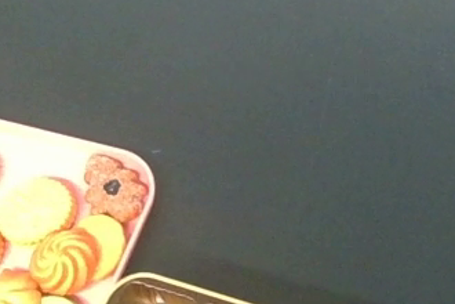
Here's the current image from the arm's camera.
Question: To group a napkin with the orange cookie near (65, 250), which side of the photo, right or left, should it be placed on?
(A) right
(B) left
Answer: (B)

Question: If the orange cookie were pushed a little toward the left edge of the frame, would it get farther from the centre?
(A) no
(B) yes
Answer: (B)

